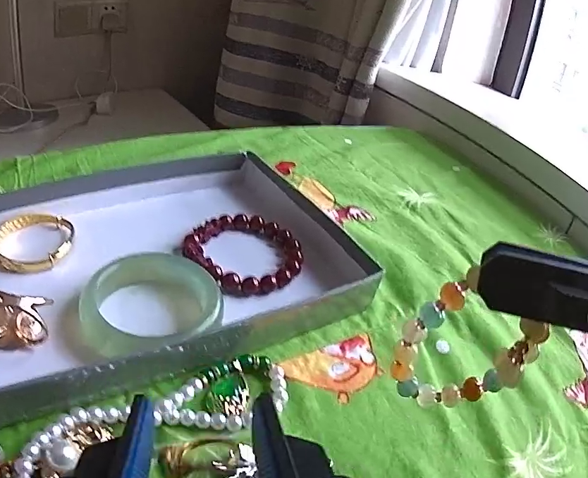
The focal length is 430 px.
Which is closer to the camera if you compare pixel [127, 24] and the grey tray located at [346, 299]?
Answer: The grey tray located at [346, 299].
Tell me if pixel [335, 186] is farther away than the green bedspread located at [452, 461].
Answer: Yep.
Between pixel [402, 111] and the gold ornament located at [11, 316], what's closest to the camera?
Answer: The gold ornament located at [11, 316].
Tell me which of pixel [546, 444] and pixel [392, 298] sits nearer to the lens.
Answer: Pixel [546, 444].
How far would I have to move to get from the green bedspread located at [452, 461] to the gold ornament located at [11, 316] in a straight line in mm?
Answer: About 244 mm.
